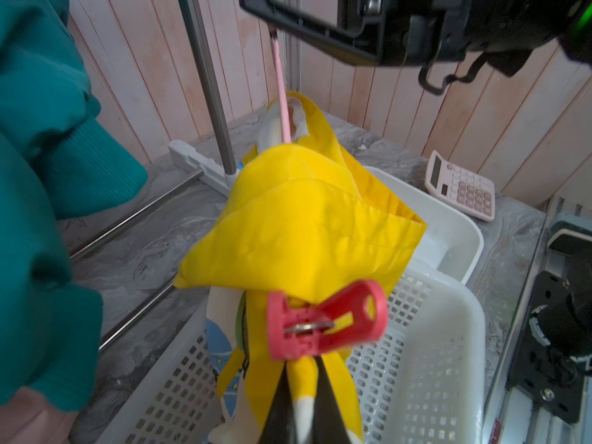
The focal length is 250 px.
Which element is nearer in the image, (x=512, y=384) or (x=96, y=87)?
(x=512, y=384)

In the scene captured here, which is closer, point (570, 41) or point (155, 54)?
point (570, 41)

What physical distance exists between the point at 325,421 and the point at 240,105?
0.750 metres

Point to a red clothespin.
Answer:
[326, 319]

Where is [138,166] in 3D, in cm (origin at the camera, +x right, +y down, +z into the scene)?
(-8.7, -2.9, 14.3)

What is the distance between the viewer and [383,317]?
0.201ft

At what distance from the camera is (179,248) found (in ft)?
1.395

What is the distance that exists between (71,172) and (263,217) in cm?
10.2

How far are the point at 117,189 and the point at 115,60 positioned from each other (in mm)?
482

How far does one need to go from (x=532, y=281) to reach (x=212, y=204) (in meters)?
0.564

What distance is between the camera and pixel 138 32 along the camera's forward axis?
18.77 inches

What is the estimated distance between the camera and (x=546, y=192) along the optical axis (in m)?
0.511

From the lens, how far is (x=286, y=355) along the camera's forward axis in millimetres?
69

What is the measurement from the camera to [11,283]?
7.6cm

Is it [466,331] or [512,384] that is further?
[512,384]

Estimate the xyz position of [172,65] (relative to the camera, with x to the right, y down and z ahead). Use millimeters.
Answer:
(-257, -307, 541)

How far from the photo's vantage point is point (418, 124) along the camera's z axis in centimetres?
62.6

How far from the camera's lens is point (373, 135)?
64.4 centimetres
